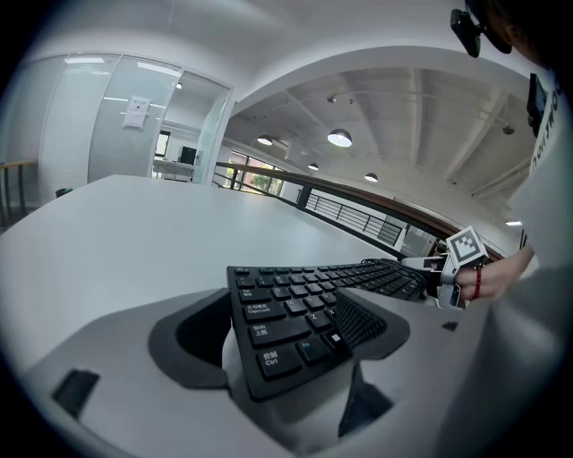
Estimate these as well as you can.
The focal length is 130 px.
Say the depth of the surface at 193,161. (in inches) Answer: I'd estimate 118.2 inches.
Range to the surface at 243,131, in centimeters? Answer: It's 430.6 centimeters away.
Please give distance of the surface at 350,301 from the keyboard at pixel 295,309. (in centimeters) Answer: I get 4.3 centimeters.
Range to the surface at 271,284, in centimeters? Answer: It's about 11.5 centimeters away.
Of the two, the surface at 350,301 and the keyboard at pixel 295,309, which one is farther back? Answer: The keyboard at pixel 295,309 is further away.
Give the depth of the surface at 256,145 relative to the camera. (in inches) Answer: That's 193.8 inches.
